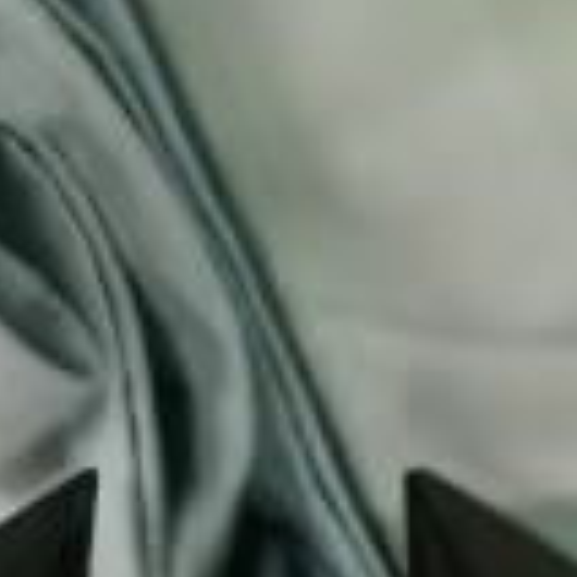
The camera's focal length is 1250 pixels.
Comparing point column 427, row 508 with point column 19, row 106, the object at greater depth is point column 19, row 106.
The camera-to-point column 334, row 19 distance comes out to 169 mm.
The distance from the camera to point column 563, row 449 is 180 mm.
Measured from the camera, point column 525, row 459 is 185 mm away.
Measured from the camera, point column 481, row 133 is 162 mm away.
